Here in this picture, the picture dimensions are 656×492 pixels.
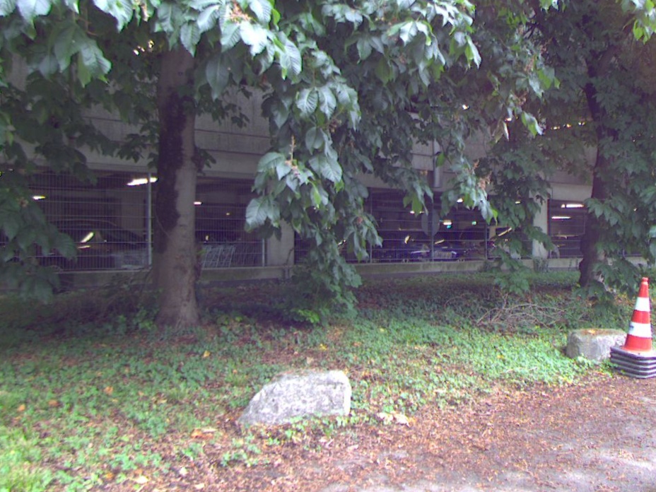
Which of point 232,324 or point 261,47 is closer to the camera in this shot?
point 261,47

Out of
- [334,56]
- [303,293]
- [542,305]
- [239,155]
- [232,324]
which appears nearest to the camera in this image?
[334,56]

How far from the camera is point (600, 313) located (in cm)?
991

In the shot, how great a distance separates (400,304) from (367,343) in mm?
3423

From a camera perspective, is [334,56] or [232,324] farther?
[232,324]

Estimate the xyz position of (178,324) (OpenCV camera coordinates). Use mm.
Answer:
(-1460, 744, 7005)

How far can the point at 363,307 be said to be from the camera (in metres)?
9.64

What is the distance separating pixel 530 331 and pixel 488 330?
1.72 feet

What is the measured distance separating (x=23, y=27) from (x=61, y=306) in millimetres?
5012

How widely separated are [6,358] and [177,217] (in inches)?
81.6

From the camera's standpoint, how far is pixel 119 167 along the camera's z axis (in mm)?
11449

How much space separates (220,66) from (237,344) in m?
3.74

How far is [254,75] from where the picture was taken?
136 inches

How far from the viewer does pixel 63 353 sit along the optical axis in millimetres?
6036

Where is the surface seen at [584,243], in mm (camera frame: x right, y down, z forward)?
(4504, -38, 12076)

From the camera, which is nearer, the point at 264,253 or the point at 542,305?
the point at 542,305

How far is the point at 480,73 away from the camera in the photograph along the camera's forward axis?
551cm

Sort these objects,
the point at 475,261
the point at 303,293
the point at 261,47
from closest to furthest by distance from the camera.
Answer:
1. the point at 261,47
2. the point at 303,293
3. the point at 475,261

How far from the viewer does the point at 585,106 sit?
1212cm

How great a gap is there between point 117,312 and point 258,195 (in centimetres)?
398

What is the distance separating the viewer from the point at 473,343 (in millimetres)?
7473

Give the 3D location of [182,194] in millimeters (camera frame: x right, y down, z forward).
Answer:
(-1452, -495, 7149)

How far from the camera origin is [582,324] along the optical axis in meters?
9.01
